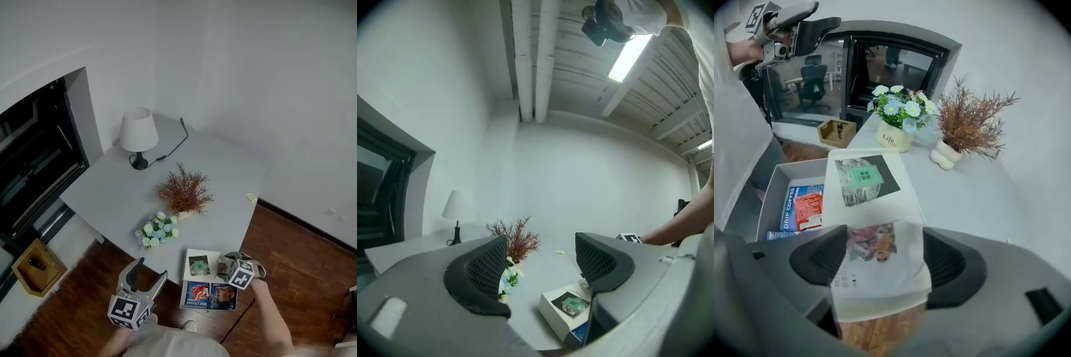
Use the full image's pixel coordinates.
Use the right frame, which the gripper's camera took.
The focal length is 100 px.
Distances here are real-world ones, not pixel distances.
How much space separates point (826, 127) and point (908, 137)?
1267mm

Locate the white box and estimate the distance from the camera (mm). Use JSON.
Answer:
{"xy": [903, 203], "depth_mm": 154}

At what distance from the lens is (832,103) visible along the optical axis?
1.06 m

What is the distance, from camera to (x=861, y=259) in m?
0.10

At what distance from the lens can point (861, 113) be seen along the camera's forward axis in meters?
1.11

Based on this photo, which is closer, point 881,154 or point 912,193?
point 912,193

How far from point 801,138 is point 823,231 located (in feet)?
5.67

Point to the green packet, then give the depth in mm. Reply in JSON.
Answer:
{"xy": [860, 177], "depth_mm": 160}

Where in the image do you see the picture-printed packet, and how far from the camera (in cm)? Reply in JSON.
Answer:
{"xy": [877, 272], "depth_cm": 9.6}

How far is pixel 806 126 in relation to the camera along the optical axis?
49.23 inches

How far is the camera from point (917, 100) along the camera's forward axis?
241mm

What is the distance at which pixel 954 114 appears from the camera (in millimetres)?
237

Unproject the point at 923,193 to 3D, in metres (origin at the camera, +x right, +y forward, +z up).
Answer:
(0.081, 0.267, -0.037)

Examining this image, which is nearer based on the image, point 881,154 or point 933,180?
point 881,154

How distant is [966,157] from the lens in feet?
1.50

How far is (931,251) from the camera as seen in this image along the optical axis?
0.07 metres

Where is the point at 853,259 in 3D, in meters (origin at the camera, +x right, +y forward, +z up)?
(-0.043, 0.099, -0.094)

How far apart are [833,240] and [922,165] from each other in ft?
1.03

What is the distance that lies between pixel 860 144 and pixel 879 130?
0.08 meters

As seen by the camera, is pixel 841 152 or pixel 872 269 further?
pixel 841 152
